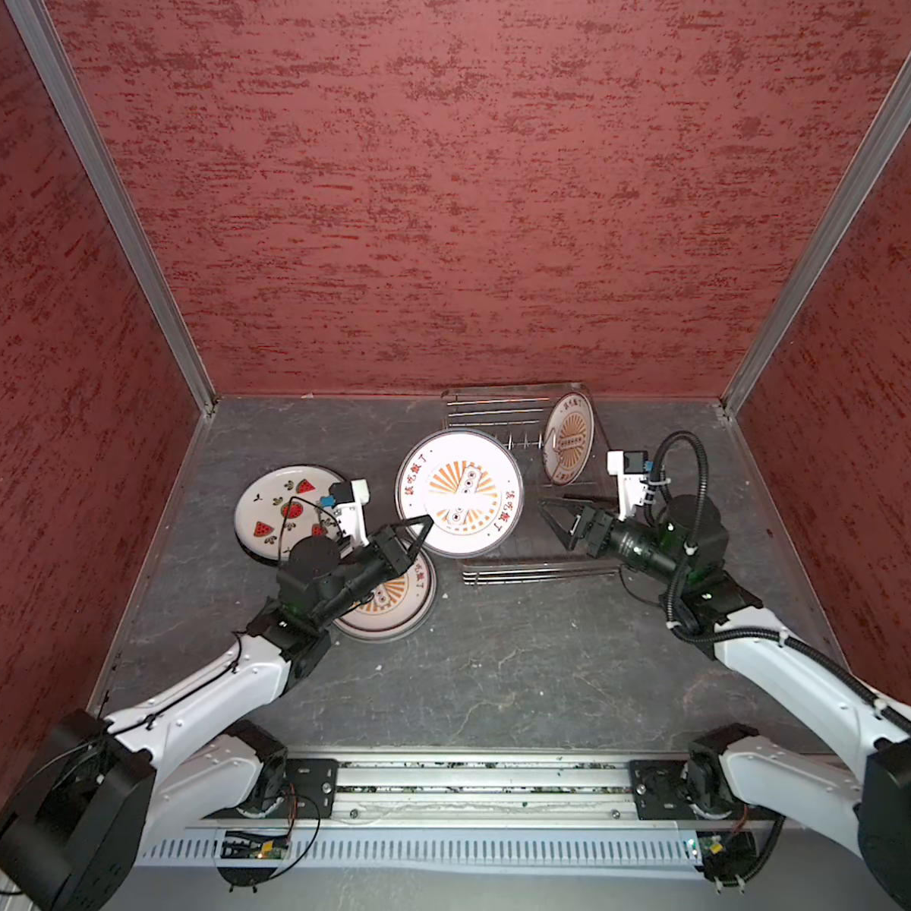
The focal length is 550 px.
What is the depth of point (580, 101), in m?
0.81
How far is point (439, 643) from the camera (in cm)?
89.3
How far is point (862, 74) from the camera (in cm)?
79.6
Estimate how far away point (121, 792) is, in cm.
40.6
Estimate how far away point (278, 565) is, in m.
0.94
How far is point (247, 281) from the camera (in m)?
1.05
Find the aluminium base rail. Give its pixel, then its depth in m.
(370, 792), 0.763 m
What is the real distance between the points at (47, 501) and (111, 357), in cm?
27.8
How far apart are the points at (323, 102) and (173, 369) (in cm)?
62.4
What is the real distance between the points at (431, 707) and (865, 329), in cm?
92.0
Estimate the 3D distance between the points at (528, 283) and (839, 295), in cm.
54.0
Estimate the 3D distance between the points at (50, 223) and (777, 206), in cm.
115.1
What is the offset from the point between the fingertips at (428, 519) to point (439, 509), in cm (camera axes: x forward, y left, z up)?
0.1, -1.6, 1.4
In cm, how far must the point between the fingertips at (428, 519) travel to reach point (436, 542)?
3.5
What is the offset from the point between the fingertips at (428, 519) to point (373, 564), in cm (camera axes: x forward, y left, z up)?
-7.9, 6.7, -4.8
